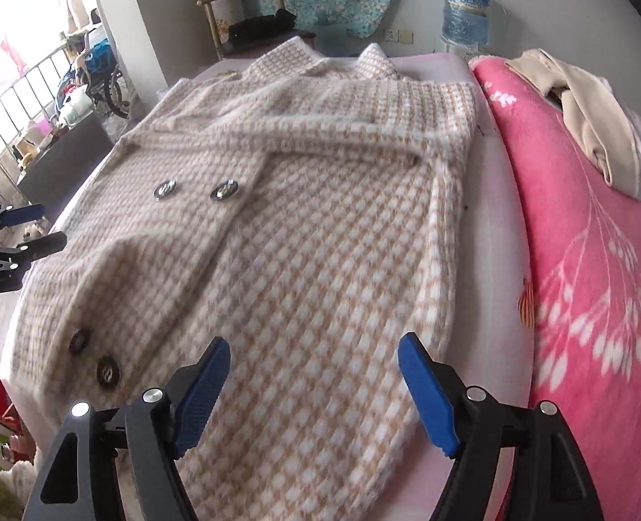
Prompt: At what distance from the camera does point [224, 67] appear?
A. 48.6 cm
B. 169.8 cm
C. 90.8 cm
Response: A

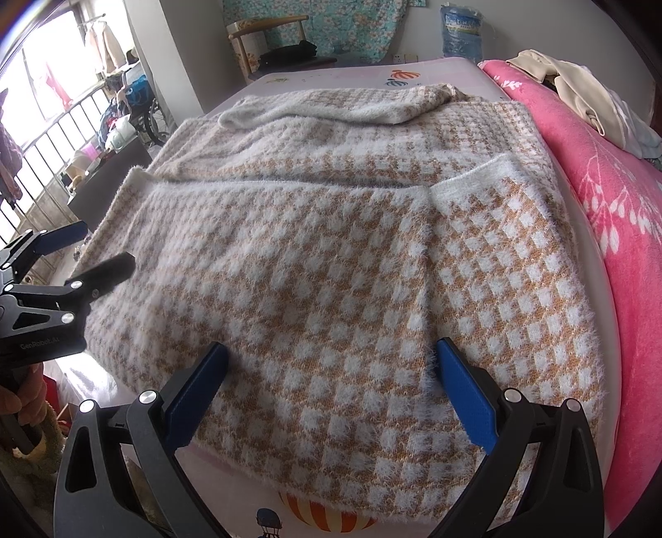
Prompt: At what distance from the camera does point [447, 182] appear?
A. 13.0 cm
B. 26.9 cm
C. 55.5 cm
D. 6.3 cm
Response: A

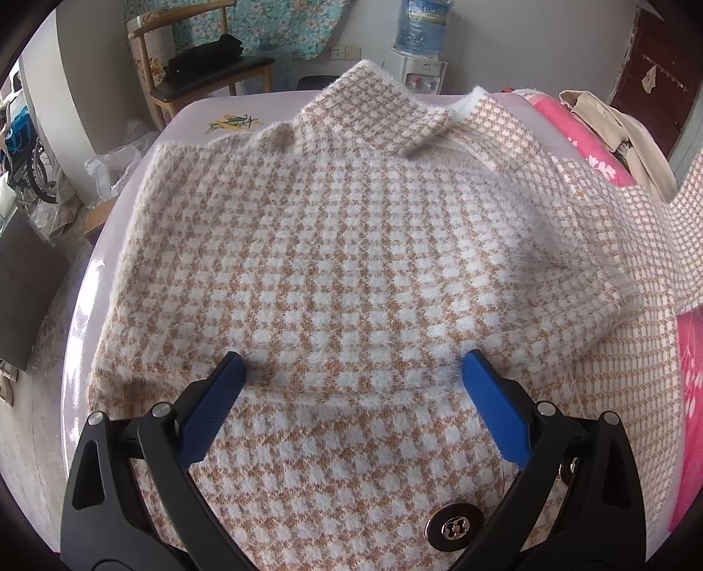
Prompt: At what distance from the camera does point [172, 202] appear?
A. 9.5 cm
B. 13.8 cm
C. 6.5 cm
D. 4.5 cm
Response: B

